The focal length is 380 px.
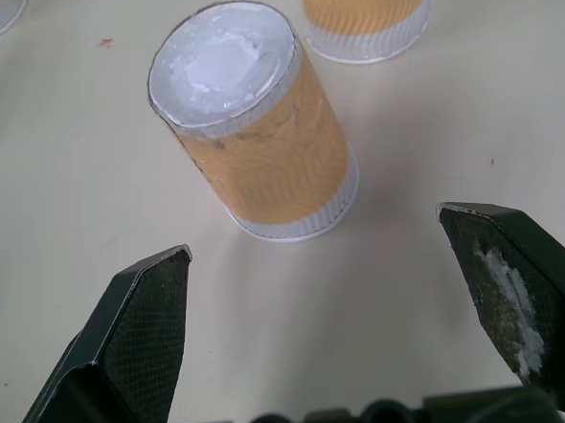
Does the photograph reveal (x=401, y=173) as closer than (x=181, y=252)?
No

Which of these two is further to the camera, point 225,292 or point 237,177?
point 225,292

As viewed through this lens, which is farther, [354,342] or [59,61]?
[59,61]

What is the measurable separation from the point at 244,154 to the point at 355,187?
70 mm

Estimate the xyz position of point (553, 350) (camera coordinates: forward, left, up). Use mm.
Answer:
(63, -46, -24)

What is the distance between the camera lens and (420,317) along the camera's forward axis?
0.487 ft

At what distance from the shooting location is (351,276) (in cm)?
16.1

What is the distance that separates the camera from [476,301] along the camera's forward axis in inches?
3.45

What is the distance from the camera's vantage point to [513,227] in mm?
73

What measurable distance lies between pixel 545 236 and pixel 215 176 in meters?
0.101

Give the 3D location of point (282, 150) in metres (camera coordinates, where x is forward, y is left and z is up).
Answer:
(0.127, 0.000, 0.020)

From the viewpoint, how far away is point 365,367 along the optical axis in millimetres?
146

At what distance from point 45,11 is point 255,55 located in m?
0.255

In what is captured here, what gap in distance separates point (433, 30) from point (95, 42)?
8.49 inches

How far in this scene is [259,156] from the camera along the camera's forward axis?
4.94 inches

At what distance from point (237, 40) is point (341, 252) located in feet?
0.310

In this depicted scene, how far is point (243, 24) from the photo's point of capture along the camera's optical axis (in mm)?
122

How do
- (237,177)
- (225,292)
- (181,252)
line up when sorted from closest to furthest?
1. (181,252)
2. (237,177)
3. (225,292)

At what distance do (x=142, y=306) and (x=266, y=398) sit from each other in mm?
95

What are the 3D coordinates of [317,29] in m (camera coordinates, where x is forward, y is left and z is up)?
(0.198, -0.018, 0.095)

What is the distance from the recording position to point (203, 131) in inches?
4.52

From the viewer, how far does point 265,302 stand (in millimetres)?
164

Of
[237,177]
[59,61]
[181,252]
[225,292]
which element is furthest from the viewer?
[59,61]
